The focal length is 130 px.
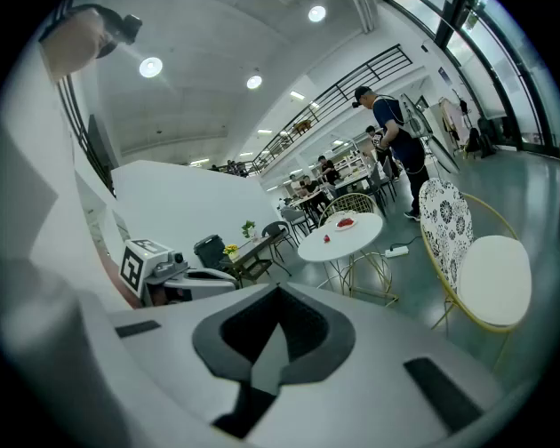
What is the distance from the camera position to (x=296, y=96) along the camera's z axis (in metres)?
3.765

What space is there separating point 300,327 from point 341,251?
528 mm

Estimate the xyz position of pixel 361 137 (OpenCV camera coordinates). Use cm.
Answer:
(301.5, -319.9, 397.8)

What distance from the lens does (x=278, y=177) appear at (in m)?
5.593

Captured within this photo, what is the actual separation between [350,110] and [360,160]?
1.643 metres

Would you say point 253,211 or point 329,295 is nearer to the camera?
point 329,295

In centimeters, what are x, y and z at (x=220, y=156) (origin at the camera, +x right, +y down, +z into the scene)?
(-288.5, -324.3, 570.6)

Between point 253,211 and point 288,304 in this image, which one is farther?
point 253,211

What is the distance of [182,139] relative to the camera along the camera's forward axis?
411.2cm

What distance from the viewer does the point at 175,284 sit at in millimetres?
151

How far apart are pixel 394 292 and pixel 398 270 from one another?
0.838ft

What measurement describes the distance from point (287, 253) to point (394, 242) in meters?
1.890

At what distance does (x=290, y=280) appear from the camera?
175.9 cm

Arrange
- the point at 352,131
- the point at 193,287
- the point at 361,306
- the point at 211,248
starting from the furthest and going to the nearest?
the point at 352,131 > the point at 211,248 > the point at 193,287 > the point at 361,306

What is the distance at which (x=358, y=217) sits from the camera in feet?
2.498

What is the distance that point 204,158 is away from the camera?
5555mm

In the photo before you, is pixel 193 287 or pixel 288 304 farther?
pixel 193 287

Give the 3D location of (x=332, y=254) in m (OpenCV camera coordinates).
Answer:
(0.226, 0.135, 0.557)

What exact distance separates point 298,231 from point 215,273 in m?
3.251

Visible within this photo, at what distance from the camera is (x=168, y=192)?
253.2 centimetres

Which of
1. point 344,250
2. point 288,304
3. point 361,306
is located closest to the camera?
point 361,306

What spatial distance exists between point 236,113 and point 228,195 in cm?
375.5

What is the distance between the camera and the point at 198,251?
7.459 feet
